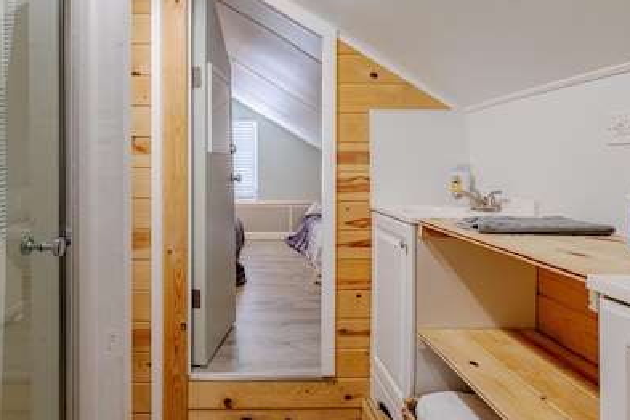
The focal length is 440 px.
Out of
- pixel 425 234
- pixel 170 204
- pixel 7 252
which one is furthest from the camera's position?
pixel 170 204

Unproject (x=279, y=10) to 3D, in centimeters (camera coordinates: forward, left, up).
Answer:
(194, 17, 92)

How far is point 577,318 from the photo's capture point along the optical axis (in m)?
1.43

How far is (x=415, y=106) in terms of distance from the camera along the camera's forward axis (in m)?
2.04

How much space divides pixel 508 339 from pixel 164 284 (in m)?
1.33

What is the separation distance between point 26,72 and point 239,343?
1.83 meters

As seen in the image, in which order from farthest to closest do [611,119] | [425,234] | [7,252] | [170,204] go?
1. [170,204]
2. [425,234]
3. [611,119]
4. [7,252]

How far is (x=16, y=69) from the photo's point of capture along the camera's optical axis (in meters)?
0.89

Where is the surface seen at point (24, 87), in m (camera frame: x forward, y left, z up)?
(0.93, 0.66, 0.28)

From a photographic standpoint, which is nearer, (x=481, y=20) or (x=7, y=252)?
(x=7, y=252)

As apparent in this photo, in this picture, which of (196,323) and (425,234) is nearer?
(425,234)

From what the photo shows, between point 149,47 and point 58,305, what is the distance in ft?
3.89

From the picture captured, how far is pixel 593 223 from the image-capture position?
1.30 metres

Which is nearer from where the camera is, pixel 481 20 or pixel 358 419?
pixel 481 20

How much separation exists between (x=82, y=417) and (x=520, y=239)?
3.94 feet

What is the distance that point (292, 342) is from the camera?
2500 millimetres

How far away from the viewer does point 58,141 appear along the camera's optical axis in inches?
42.5

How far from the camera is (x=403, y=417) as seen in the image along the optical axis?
152 cm

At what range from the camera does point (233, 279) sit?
8.59 ft

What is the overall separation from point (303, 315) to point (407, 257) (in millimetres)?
1570

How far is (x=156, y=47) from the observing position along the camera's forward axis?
5.95 feet

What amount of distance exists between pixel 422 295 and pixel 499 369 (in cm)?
32

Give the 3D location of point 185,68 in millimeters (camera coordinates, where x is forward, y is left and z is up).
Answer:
(1844, 574, 626)
